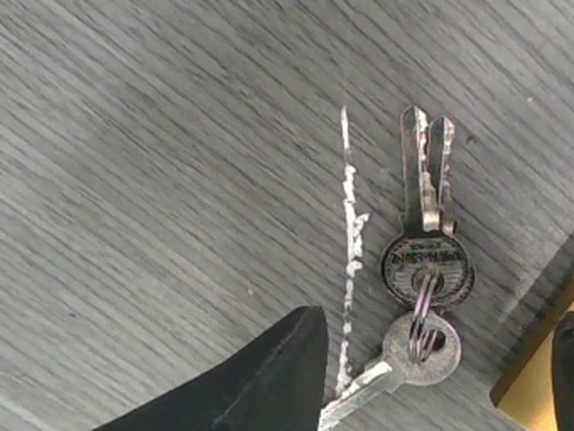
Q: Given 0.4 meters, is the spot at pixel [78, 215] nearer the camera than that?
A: Yes
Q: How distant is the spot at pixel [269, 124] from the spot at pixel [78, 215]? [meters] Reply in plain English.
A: They're about 0.044 meters apart.
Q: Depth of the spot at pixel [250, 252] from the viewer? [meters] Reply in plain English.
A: Estimated at 0.166 meters.
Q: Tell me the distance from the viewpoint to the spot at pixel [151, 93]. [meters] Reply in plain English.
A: That's 0.160 meters.
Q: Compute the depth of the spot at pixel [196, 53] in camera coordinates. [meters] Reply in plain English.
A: Somewhere near 0.158 meters.
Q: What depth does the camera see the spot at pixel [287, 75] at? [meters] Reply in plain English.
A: About 0.157 meters.
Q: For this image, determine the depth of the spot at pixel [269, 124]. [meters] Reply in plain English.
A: 0.160 meters.
